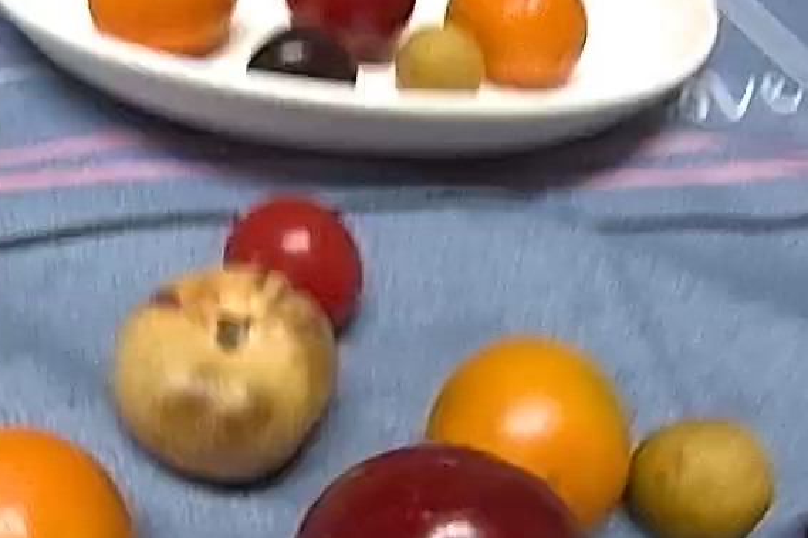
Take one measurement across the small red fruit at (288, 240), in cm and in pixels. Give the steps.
Physical span ≈ 3.0 cm
Endpoints: (246, 213), (363, 289)
Span in the image = sqrt((363 - 246)^2 + (289 - 213)^2) = 140 px
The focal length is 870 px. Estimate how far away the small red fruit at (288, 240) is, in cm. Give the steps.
Depth = focal length * physical span / span in the image = 870 * 3.0 / 140 = 18.6 cm
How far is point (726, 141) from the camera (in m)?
0.264
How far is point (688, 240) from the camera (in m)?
0.232
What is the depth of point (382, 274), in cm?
20.3
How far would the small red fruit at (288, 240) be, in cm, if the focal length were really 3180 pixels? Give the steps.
Depth = focal length * physical span / span in the image = 3180 * 3.0 / 140 = 68.1 cm
